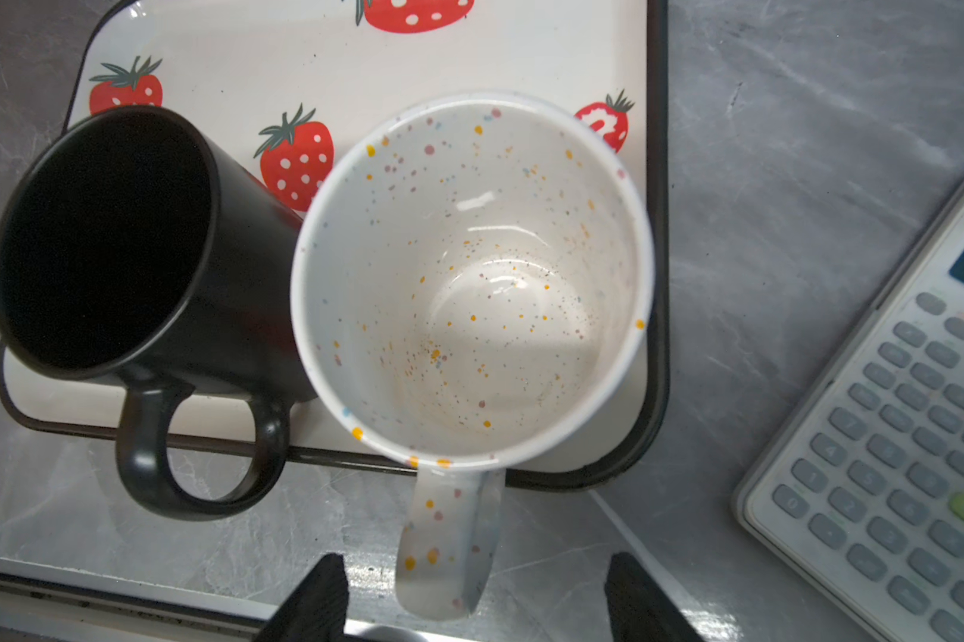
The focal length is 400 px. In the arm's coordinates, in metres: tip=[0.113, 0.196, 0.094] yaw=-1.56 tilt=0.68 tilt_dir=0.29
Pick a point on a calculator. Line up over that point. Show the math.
Calculator: at (927, 433)
Where the gripper would land: (478, 574)
Error right in the image ≈ 0.146 m
Error up in the image ≈ 0.028 m
Image right, in the arm's axes = (cos(yaw), sin(yaw)) = (cos(-1.56), sin(-1.56)) = (0.011, -1.000)
Image up, in the arm's axes = (-sin(yaw), cos(yaw)) = (1.000, 0.011)
Move = error right × image right + error up × image up = 0.146 × (0.011, -1.000) + 0.028 × (1.000, 0.011) = (0.030, -0.146) m
Goal = tip + move = (0.113, 0.196) + (0.030, -0.146) = (0.143, 0.050) m
Length of the move = √(0.030² + (-0.146)²) = 0.149 m
Lined up already (within 0.02 m)? 0.149 ≥ 0.02, so no
